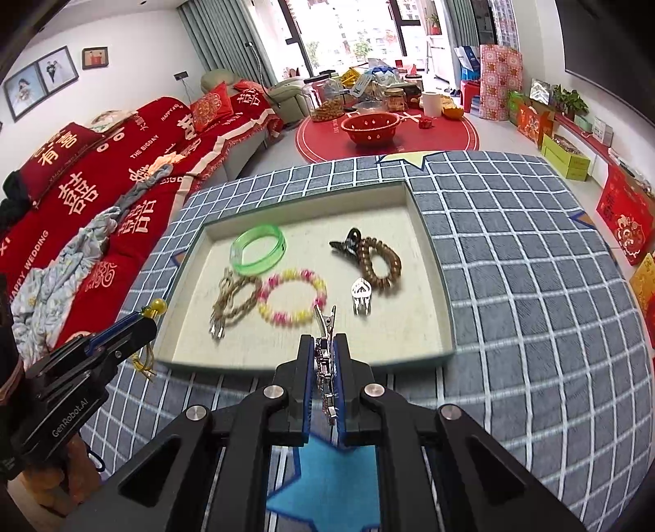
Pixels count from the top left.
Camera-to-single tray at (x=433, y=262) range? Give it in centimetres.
20.6 centimeters.
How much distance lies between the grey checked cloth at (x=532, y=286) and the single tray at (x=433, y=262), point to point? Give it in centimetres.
11.4 centimeters.
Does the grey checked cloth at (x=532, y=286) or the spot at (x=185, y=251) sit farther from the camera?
The spot at (x=185, y=251).
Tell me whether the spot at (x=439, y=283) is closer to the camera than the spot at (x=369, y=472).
No.
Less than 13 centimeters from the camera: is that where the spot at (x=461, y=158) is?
No.
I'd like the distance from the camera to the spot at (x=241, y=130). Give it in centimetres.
145.9 centimeters.
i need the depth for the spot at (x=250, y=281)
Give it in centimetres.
27.8 centimeters.
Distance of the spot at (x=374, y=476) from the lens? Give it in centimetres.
13.7 centimeters.
